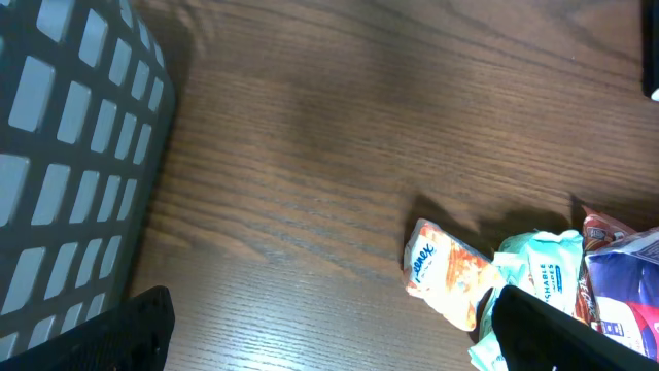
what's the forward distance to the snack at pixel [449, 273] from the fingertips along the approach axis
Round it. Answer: 4 in.
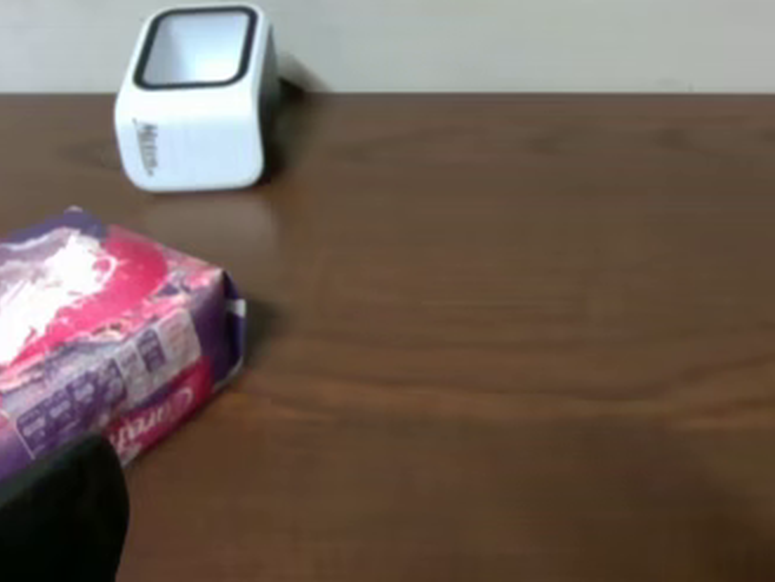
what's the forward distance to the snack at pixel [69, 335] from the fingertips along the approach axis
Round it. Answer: 7 in.
